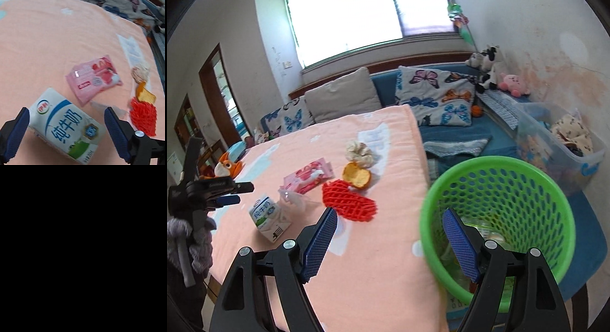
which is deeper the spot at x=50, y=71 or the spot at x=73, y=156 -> The spot at x=50, y=71
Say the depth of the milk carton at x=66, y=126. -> 15.9 cm
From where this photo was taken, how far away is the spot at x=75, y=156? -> 14.1 cm
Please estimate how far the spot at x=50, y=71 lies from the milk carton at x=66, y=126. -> 12.0 cm
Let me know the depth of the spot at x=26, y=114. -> 10.0 cm
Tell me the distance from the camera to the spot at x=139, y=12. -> 97.6 cm
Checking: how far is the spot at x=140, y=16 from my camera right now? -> 99.2 cm
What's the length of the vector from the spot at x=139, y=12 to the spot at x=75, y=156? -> 124.6 cm
